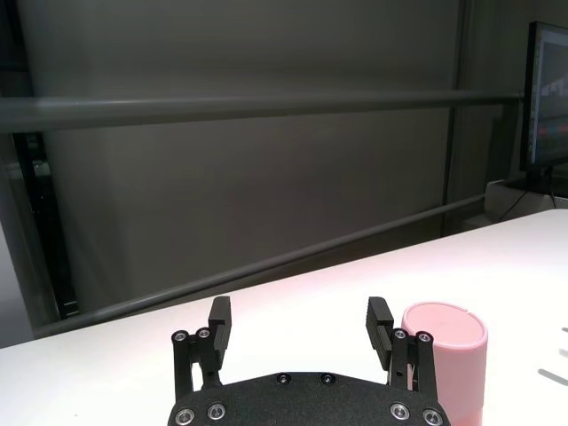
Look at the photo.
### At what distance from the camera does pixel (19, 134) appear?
66.9cm.

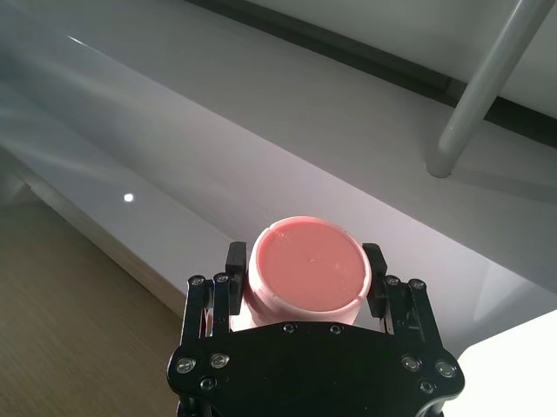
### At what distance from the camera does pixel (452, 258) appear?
59.6cm.

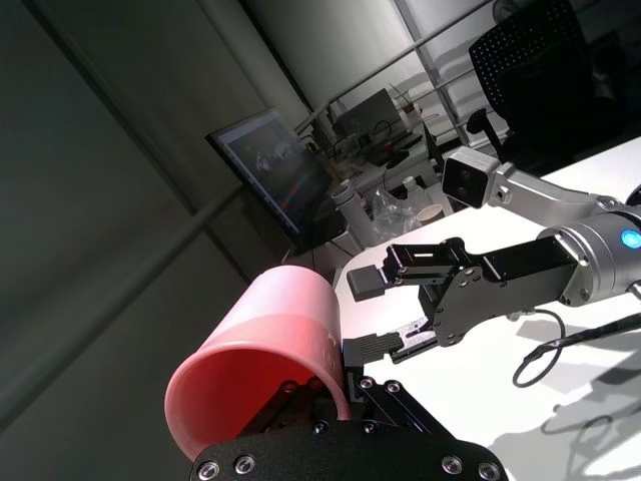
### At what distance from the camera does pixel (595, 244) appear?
24.9cm.

